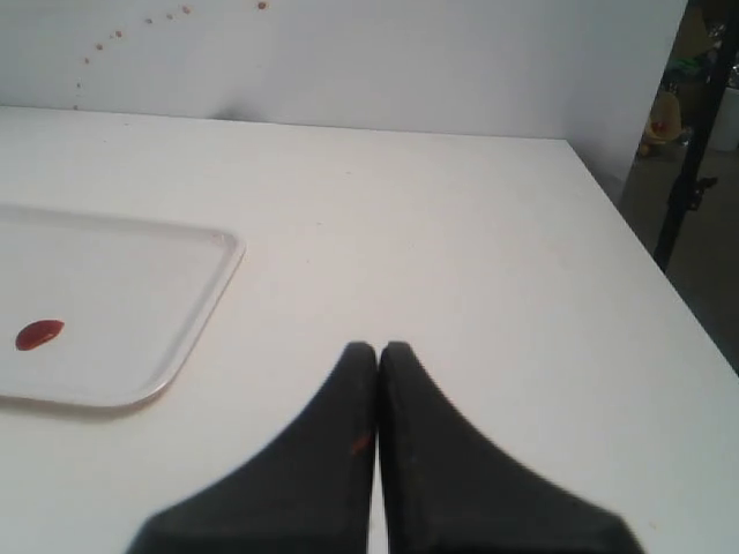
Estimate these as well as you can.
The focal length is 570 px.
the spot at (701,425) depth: 34 centimetres
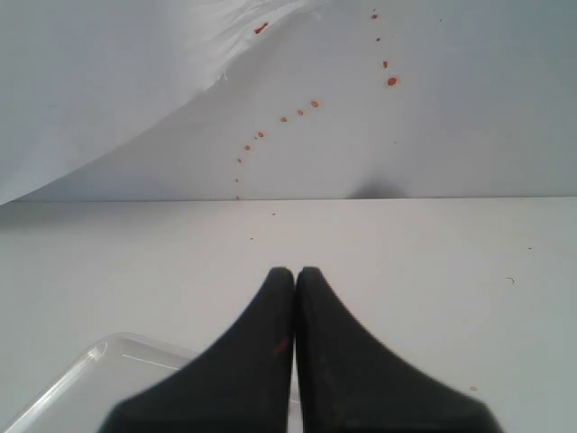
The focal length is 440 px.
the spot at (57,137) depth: 54 centimetres
